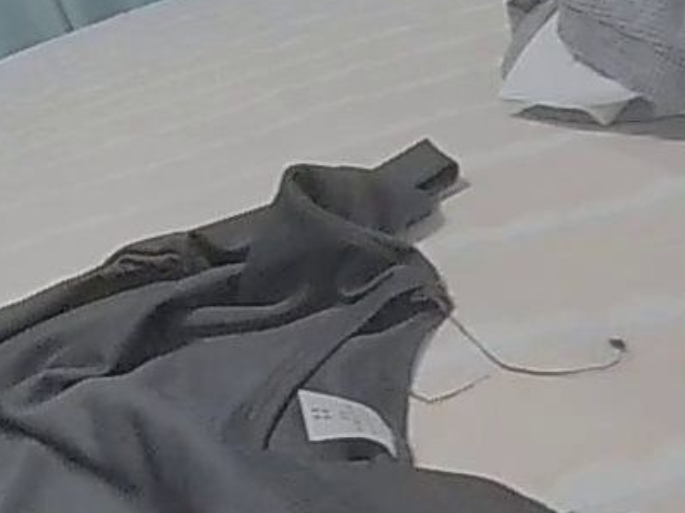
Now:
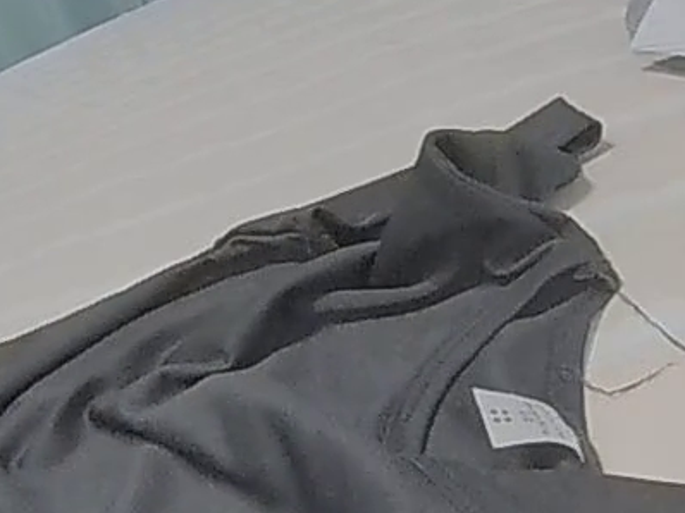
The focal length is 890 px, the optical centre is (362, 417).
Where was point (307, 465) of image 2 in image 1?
[158, 457]
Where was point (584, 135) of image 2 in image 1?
[442, 174]
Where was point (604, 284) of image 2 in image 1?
[439, 307]
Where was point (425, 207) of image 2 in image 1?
[285, 234]
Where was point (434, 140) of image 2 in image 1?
[293, 174]
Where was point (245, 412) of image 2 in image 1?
[111, 411]
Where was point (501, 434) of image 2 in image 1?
[318, 430]
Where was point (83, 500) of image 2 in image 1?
out of view
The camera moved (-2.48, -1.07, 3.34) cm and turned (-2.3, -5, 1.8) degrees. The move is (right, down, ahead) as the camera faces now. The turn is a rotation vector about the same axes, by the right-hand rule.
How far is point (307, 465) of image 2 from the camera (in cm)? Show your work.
Same point in image 1: (158, 457)
Lens distortion: small
Corrected for the turn = (158, 457) rotated by (2.3, 5, -1.8) degrees = (239, 426)
Disparity in x = 239 - 307 = -68 px
Pixels from centre = 239 - 362 = -123 px
Depth = (focal length · move right - pixels from centre · move ahead) / disparity = (890 · (-2.48) - (-123) · 3.34) / (-68) = (-2207.2 - (-410.82)) / (-68) = -1796.38 / (-68) = 26.4 cm
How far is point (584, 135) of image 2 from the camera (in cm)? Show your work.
Same point in image 1: (442, 174)
Lens distortion: too large to triangulate
Depth ≈ 35.5 cm
